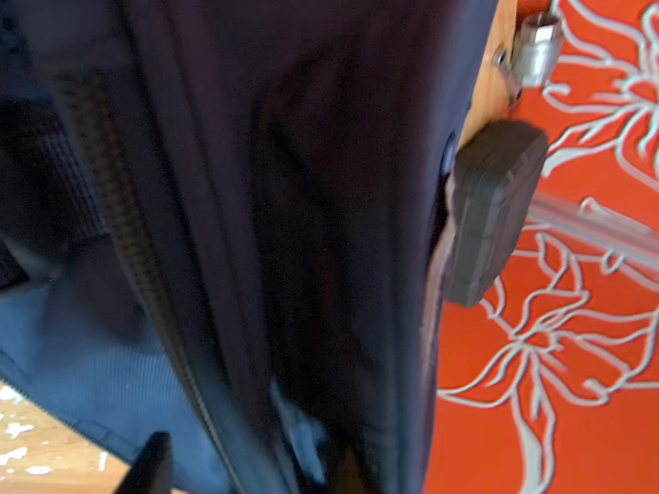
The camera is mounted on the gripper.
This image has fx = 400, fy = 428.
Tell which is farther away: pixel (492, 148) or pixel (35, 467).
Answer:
Probably pixel (492, 148).
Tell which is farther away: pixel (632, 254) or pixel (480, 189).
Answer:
Probably pixel (632, 254).
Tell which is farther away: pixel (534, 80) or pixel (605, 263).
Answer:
Probably pixel (605, 263).
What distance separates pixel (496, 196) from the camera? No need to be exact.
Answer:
The camera is 50 centimeters from pixel (496, 196).
